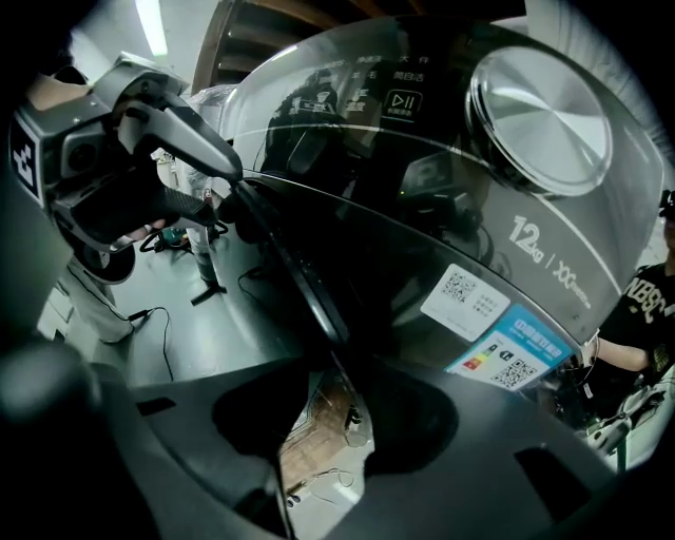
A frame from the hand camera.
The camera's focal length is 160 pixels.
### How far apart, point to point, are pixel x=415, y=299 and pixel x=429, y=251 (millimetres)? Leave out the unit.
29

### Need depth of pixel x=423, y=191 from the camera. [millimetres] Leave out the unit.
65

### Distance to pixel x=207, y=274 exceeds distance to pixel x=429, y=251 by how much (millimetres)? Leave out the unit.
721

